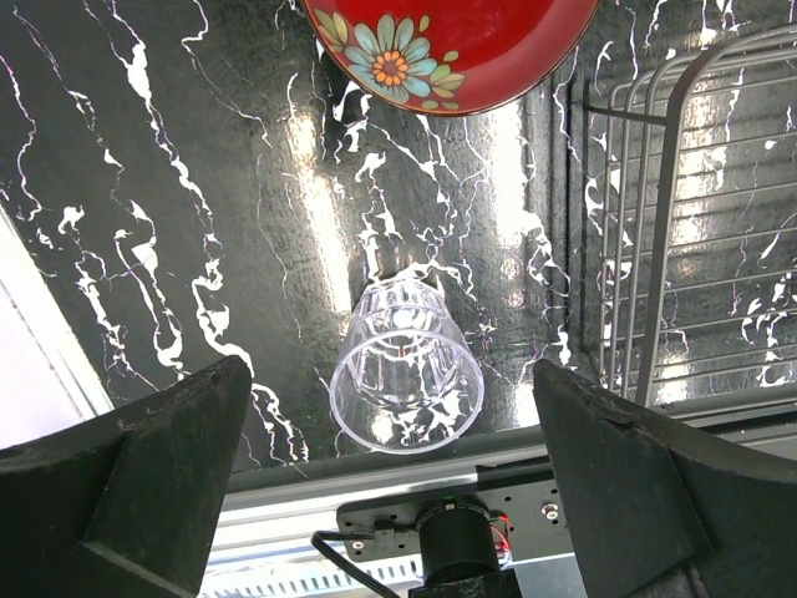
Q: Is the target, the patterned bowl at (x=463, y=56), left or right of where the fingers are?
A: right
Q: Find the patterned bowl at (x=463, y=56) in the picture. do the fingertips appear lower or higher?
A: lower
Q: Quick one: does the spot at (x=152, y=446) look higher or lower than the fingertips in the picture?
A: lower
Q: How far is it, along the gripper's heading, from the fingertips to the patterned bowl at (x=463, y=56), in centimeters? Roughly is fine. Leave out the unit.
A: 19
